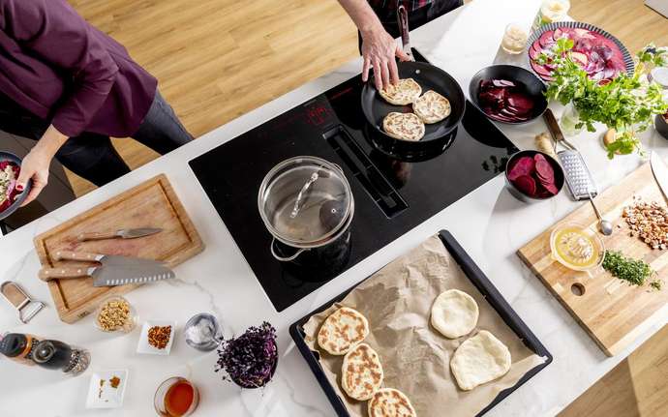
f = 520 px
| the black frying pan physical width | 27 cm |
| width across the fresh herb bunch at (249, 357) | 15 cm |
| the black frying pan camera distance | 141 cm |
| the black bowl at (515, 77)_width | 21 cm |
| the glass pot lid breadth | 23 cm |
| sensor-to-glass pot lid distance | 126 cm |
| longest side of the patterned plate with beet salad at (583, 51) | 30 cm |
